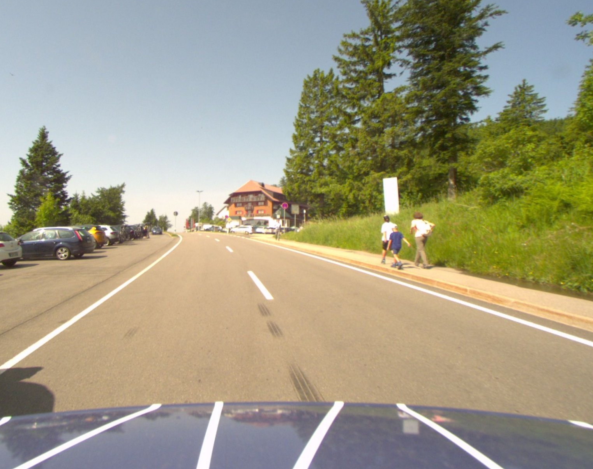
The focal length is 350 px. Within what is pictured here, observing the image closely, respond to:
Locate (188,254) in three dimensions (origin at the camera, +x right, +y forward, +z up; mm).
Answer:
(-5728, 17792, -1058)

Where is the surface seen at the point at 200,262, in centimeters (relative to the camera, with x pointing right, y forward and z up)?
(-410, 1439, -117)

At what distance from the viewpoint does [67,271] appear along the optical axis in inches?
451

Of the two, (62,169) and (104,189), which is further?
(104,189)

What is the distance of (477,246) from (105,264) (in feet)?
43.3

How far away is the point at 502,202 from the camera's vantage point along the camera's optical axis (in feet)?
43.4

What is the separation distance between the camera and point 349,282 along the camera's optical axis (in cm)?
1004

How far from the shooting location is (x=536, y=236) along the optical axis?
10827 millimetres

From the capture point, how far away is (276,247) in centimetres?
2280

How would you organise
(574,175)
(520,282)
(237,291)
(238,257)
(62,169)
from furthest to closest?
(62,169)
(238,257)
(574,175)
(520,282)
(237,291)

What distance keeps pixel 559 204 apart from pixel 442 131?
23.0m

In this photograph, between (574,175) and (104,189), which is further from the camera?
(104,189)

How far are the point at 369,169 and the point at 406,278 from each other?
964 inches

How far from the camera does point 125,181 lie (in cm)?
5913

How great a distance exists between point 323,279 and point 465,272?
426cm

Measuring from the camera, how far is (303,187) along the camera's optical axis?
39.0 metres

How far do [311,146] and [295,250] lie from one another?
2401cm

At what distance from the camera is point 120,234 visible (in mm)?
25077

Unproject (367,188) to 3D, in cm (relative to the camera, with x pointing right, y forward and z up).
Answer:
(592, 3425, 417)

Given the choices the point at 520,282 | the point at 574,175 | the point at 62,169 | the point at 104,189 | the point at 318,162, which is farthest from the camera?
the point at 104,189

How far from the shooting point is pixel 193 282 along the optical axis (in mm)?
9614

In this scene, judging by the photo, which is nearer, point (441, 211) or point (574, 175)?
point (574, 175)

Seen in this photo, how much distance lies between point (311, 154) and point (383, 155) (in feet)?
40.9
